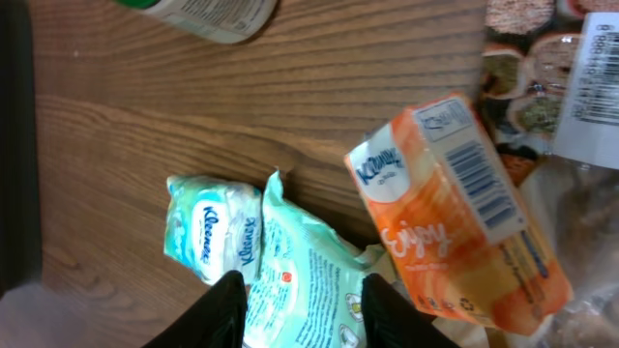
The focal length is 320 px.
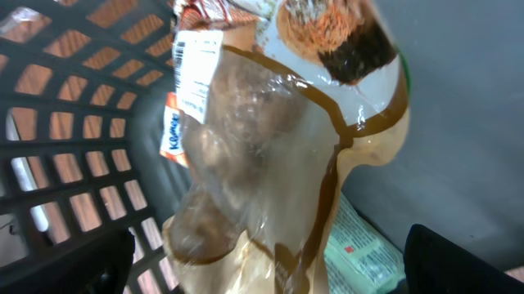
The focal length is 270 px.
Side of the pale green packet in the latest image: right.
